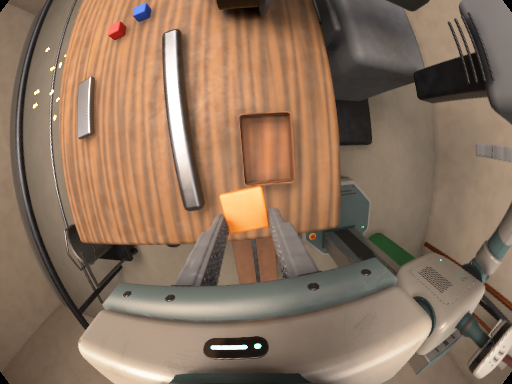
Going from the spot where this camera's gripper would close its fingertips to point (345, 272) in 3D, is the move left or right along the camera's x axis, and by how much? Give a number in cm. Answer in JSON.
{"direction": "right", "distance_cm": 4.7}

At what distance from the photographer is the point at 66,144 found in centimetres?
45.2

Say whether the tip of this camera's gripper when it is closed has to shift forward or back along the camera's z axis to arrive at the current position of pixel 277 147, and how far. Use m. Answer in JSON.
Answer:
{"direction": "forward", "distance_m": 0.287}

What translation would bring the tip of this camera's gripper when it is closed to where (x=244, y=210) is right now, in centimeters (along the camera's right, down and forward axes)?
(-0.3, -1.4, -1.3)

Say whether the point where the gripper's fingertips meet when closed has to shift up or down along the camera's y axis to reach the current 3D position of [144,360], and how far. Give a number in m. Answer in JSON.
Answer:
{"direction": "down", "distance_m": 0.018}

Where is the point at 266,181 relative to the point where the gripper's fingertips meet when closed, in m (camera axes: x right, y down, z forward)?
(0.037, -0.060, 0.293)

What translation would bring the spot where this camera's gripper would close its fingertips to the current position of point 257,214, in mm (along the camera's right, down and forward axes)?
(10, -9, -12)

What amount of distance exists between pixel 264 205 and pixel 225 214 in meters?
0.04

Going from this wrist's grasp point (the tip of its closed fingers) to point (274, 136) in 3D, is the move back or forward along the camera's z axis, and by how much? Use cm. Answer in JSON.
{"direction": "forward", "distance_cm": 28.0}

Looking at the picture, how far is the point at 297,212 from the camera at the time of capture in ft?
1.77

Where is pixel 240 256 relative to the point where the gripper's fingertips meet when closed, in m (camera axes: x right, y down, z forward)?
(-0.100, 0.421, 1.064)

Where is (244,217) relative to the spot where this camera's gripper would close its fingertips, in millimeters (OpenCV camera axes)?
(-3, -6, -12)

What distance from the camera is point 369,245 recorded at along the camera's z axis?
0.93m

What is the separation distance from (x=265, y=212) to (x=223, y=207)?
0.04 meters

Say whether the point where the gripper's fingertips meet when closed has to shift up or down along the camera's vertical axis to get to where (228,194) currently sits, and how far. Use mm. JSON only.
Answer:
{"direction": "up", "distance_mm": 30}

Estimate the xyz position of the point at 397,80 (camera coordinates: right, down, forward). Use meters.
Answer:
(0.661, -0.521, 0.594)

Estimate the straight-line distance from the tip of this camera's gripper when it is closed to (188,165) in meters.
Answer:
0.31

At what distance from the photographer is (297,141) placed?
0.49m

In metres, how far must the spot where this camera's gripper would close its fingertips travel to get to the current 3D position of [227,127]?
0.35

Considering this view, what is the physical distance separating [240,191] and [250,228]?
4.1 cm
